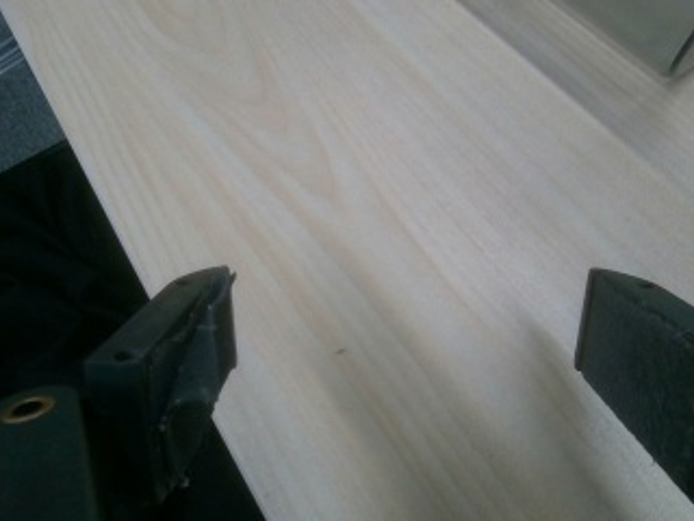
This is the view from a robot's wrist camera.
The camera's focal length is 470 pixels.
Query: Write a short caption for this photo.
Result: An open robot gripper hovers over a bare, pale wooden tabletop.
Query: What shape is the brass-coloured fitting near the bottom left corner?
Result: It is a round ring with a dark hole in the middle.
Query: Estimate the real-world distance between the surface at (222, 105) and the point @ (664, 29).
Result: A straight line from the surface at (222, 105) to the point @ (664, 29) would be 142 millimeters long.
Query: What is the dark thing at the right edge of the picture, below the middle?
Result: A gripper finger
